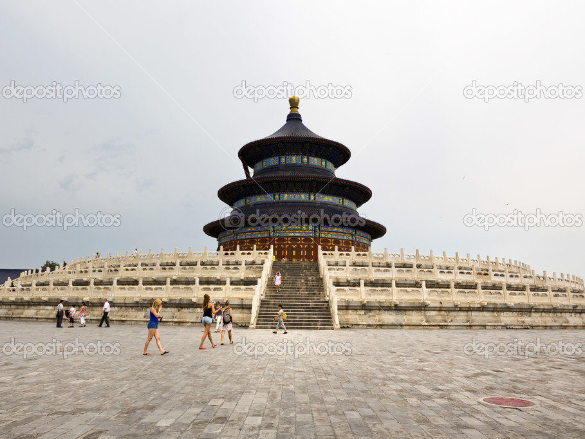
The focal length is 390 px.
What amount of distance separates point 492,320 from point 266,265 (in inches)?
502

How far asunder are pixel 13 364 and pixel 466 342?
45.5ft

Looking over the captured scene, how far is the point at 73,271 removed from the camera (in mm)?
30579

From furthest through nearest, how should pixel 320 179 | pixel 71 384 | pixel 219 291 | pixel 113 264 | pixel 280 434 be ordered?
pixel 320 179, pixel 113 264, pixel 219 291, pixel 71 384, pixel 280 434

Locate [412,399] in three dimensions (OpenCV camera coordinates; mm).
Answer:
(2002, 2992, 6426)

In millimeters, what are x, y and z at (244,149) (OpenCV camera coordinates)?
(-6126, -9071, 49687)

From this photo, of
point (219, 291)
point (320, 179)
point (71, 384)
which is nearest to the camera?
point (71, 384)

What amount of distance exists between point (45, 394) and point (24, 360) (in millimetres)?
4342

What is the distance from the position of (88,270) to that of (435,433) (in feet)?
93.0

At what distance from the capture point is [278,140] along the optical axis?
47093 millimetres

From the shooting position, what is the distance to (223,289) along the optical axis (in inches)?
792

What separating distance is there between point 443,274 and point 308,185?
2271 centimetres

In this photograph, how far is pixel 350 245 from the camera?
42.0 metres

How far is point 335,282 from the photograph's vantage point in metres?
23.0

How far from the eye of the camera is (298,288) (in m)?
23.1

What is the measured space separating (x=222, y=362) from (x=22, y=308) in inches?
874

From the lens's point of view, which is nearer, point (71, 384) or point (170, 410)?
point (170, 410)

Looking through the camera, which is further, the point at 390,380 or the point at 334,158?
the point at 334,158

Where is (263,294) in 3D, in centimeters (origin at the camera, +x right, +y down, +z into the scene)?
(-162, 418, 2156)

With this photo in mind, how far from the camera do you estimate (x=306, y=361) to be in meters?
9.97

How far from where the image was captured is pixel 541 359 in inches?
423

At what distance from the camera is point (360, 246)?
4372 cm
